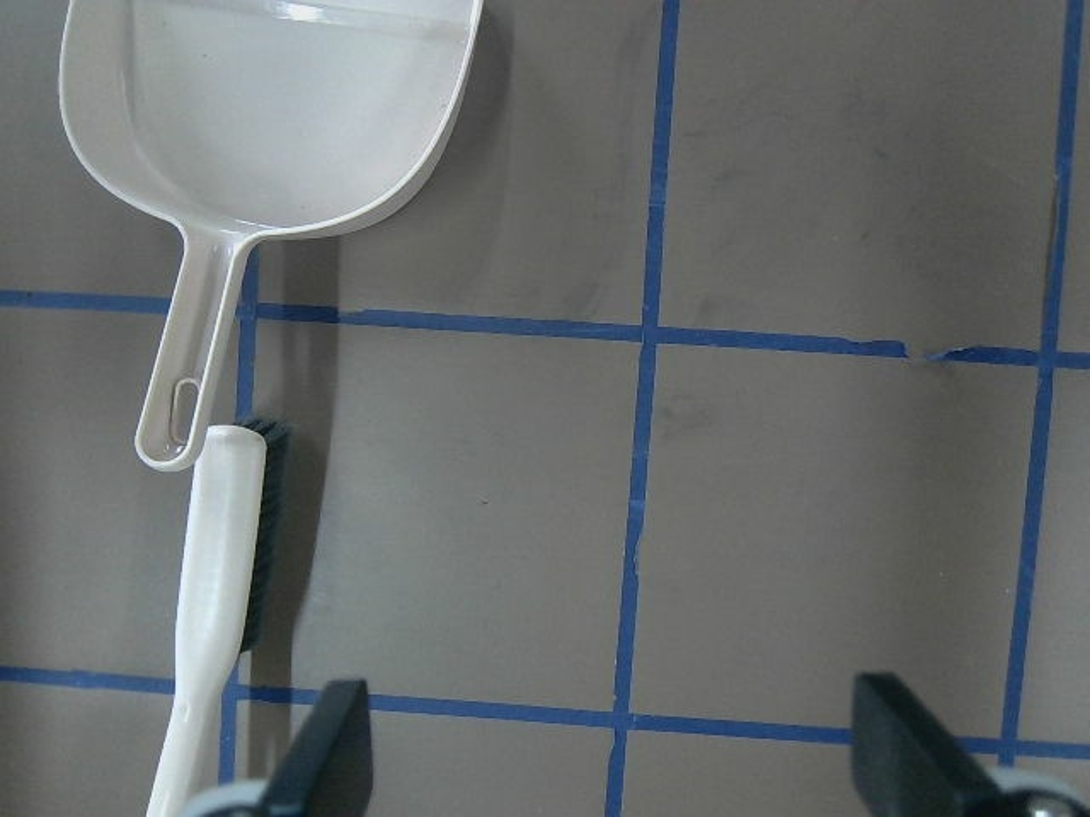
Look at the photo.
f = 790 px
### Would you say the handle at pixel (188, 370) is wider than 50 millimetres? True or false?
False.

